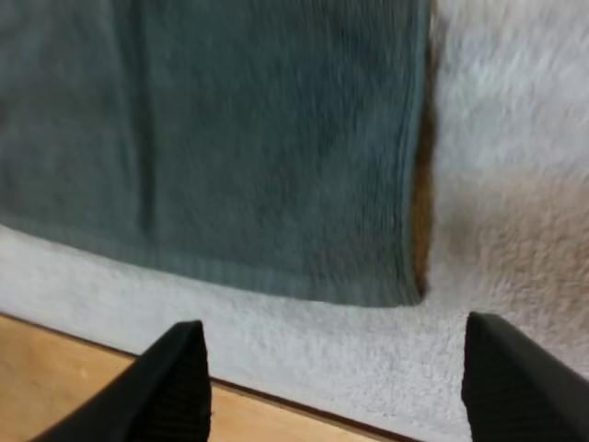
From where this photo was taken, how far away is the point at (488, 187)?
194 millimeters

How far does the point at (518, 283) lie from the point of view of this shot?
193 millimeters

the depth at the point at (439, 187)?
203 millimeters

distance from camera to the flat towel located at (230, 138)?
251 millimeters

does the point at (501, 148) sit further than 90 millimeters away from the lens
yep

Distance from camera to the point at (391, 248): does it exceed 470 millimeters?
nope

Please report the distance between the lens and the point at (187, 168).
267 millimeters

